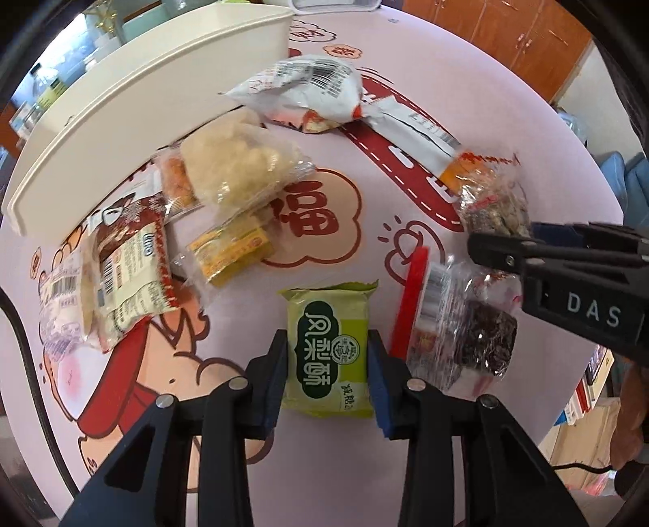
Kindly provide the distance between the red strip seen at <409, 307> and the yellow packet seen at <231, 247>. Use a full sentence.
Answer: The distance separating the red strip seen at <409, 307> and the yellow packet seen at <231, 247> is roughly 10.5 cm.
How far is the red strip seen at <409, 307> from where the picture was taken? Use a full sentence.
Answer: In camera coordinates, the red strip seen at <409, 307> has a depth of 13.8 cm.
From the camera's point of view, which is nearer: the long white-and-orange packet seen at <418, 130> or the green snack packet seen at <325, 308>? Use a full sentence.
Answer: Of the two, the long white-and-orange packet seen at <418, 130> and the green snack packet seen at <325, 308>, the one nearest the camera is the green snack packet.
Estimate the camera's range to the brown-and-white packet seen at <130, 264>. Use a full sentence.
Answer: The z-distance from the camera to the brown-and-white packet seen at <130, 264> is 12.4 cm.
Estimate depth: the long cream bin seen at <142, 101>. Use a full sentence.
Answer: The long cream bin seen at <142, 101> is at a depth of 19.5 cm.
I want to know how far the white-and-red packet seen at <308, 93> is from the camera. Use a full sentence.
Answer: The picture puts the white-and-red packet seen at <308, 93> at a depth of 13.7 cm.
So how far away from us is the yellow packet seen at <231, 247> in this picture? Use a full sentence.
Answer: From the lens, the yellow packet seen at <231, 247> is about 12.7 cm away.
